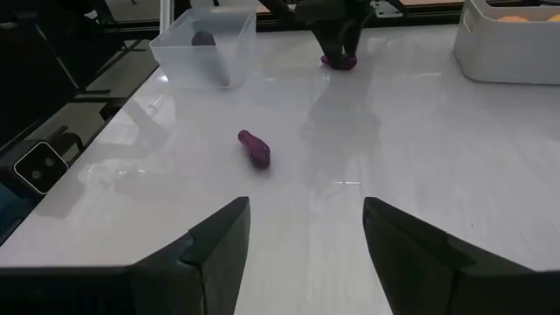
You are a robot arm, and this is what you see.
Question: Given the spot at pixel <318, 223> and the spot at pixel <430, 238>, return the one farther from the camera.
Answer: spot at pixel <318, 223>

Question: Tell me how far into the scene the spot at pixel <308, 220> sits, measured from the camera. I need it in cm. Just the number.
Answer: 24.9

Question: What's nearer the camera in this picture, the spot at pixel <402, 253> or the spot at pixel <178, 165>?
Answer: spot at pixel <402, 253>

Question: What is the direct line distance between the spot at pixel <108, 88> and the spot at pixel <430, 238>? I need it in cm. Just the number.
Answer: 263.9

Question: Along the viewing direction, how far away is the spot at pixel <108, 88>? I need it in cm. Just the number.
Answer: 223.3

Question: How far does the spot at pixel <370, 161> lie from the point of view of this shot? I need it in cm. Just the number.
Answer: 29.5

